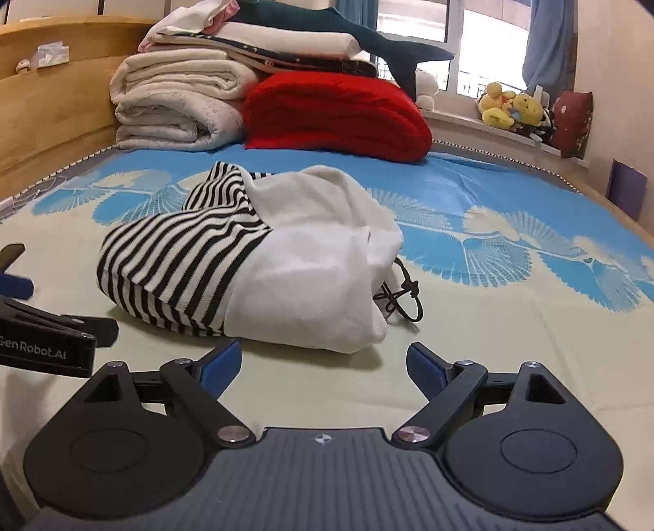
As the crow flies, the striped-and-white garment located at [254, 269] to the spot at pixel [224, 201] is 0.143 metres.
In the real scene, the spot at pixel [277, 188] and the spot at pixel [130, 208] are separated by 0.367 metres, point to point.
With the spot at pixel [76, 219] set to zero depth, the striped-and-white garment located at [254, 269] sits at -0.220 metres.
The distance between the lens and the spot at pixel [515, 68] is 1.525 metres.
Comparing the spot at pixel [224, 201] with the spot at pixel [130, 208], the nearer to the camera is the spot at pixel [224, 201].
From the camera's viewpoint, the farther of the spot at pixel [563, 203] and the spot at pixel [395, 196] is the spot at pixel [563, 203].
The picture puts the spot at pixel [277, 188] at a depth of 0.335 metres.
